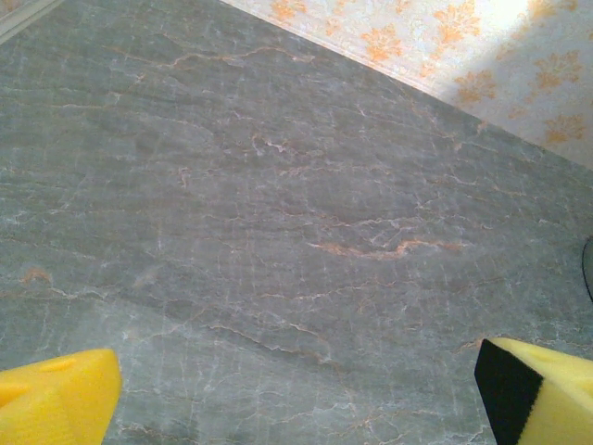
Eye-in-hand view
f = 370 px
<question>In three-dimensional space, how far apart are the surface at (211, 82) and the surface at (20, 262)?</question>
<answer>26.4 cm</answer>
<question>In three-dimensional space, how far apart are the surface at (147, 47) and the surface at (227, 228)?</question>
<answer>25.0 cm</answer>
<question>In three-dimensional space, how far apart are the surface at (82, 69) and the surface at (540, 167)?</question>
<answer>59.2 cm</answer>
